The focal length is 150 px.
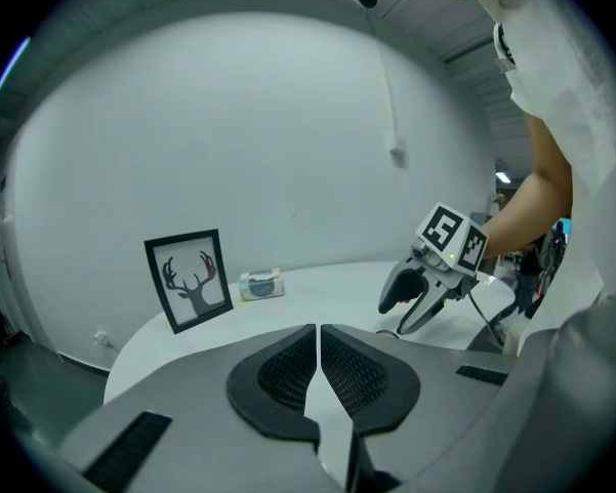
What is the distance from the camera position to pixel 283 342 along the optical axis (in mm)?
78

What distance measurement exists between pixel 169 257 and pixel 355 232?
2.118 ft

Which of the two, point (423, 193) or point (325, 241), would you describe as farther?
point (423, 193)

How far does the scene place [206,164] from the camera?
18.66 inches

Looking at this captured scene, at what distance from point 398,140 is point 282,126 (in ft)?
1.81

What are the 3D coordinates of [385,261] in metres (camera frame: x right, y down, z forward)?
(0.364, 0.072, 0.676)

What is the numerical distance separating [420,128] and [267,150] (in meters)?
0.91

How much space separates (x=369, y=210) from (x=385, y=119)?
0.50m

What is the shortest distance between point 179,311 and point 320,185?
1.965 feet

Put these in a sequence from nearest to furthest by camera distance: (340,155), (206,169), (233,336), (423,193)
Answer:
(233,336)
(206,169)
(340,155)
(423,193)

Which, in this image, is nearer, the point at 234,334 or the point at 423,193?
the point at 234,334

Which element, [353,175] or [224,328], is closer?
[224,328]

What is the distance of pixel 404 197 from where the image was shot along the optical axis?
0.71m

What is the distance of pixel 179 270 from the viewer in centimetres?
26.3

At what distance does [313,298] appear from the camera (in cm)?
40.9

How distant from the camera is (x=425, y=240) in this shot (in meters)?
0.19

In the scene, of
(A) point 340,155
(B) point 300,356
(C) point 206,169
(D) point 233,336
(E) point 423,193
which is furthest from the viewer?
(E) point 423,193

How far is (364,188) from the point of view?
64.6 centimetres

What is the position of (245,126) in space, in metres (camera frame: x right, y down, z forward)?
(-0.237, -0.448, 0.479)

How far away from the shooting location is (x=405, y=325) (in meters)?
0.19

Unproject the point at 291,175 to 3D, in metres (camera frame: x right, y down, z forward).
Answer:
(-0.064, -0.270, 0.562)

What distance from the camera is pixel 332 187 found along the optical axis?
0.61 meters

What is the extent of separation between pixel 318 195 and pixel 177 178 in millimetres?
542
